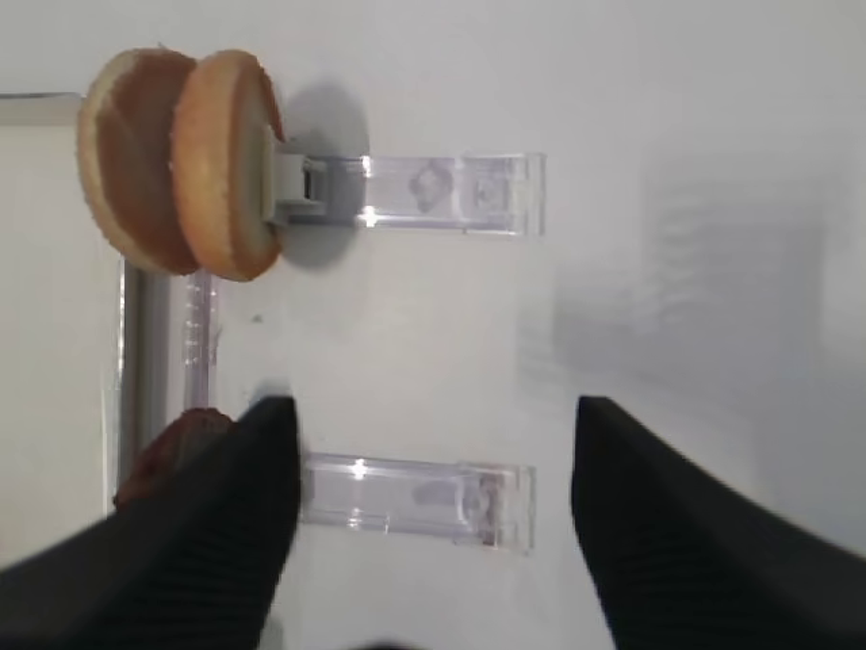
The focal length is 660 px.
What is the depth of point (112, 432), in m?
0.346
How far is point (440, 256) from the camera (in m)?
0.316
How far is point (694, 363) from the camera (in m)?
0.300
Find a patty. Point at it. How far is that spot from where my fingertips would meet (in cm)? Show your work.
Where the fingertips would meet: pixel (434, 439), depth ≈ 12.2 cm
Patty: pixel (169, 454), depth ≈ 26.0 cm
Forward = object depth - fingertip depth = 26.0 - 12.2 = 13.8 cm
Right of the fingertips ≈ -10.4 cm
Down from the fingertips ≈ 3.4 cm
Straight-line distance = √(forward² + right² + down²) = √(13.8² + (-10.4)² + 3.4²) = 17.6 cm
